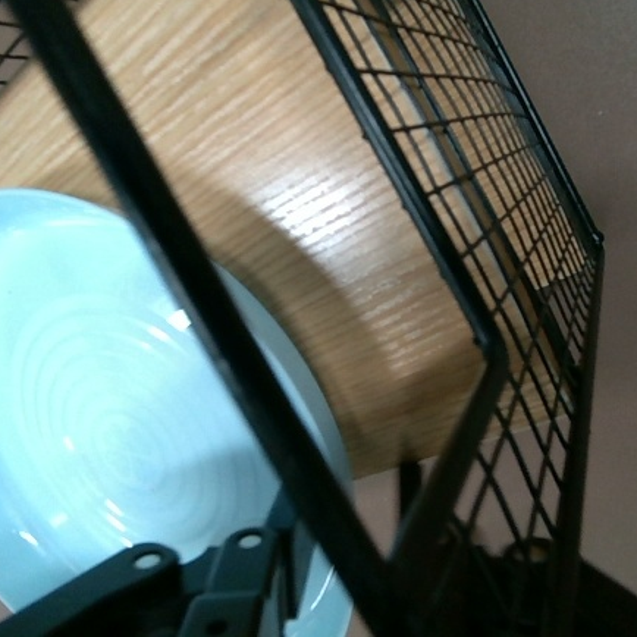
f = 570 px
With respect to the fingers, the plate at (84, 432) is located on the left.
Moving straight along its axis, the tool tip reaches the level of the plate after 3.7 centimetres.
